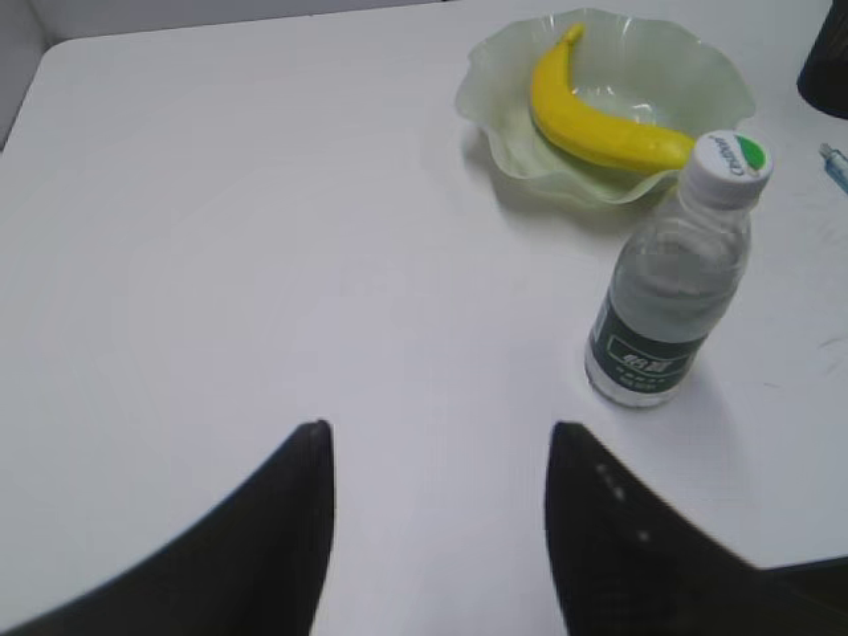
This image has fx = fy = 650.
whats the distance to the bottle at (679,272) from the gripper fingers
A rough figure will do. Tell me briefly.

That's about 204 millimeters.

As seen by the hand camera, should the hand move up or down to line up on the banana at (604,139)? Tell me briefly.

Up, in the image.

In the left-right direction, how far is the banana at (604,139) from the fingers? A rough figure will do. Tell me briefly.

Looks like 123 millimeters to the right.

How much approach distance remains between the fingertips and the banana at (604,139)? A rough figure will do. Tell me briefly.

Looks like 374 millimeters.

